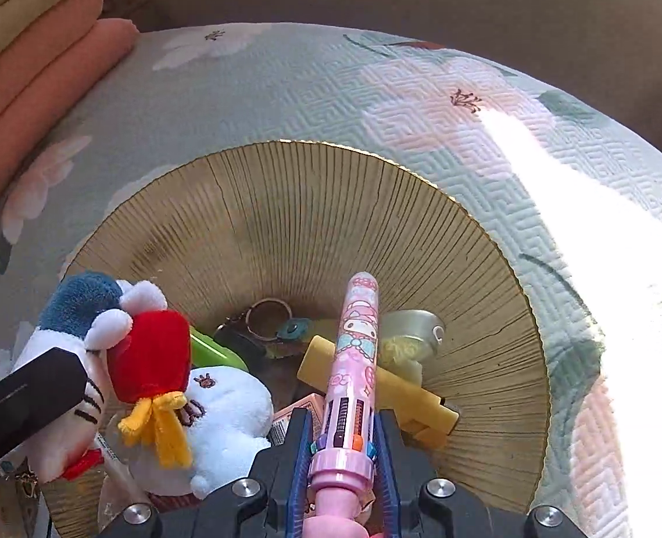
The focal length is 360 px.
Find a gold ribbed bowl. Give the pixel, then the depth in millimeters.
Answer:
(312, 203), 204 millimeters

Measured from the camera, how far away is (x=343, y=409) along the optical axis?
114 mm

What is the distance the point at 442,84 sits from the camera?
1.043ft

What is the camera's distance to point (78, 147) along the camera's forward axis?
0.35 metres

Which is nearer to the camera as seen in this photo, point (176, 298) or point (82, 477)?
point (82, 477)

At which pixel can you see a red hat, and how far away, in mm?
(152, 355), 122 mm

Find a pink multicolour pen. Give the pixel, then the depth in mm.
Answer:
[350, 372], 132 mm

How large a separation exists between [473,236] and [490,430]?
88mm

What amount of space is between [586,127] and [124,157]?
48.1 cm

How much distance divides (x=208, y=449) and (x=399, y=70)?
0.37m

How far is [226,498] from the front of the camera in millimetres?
72

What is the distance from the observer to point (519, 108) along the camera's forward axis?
29.7 centimetres

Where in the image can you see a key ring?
[269, 314]

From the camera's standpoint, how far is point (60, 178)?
0.33m

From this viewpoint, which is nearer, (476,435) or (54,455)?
(54,455)

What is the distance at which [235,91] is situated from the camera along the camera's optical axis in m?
0.34

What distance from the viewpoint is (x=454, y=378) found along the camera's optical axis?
162 mm

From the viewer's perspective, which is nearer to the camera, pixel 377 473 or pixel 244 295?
pixel 377 473

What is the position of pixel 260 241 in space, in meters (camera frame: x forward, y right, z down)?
(0.216, -0.043, -0.017)

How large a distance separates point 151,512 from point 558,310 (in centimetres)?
24.1

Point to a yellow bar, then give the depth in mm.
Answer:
[387,389], 149 mm

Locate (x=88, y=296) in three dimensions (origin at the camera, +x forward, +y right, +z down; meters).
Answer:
(0.114, -0.092, 0.007)
